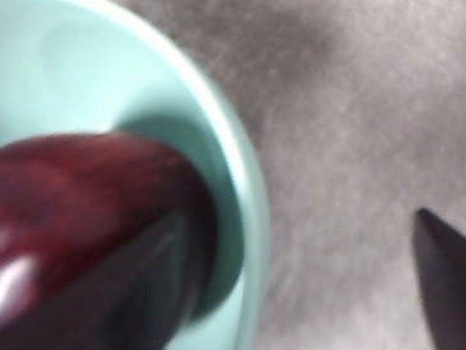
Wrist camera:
Are the parallel jaws to the left of the teal bowl at (9, 56)? Reply YES or NO.
NO

Would the gripper fingertips undershoot the teal bowl at (9, 56) given a forward move of 97 mm? Reply YES or NO.
NO

Would the plum at (60, 222) have to shift to the right or to the left to be centred horizontally in the shot?
right

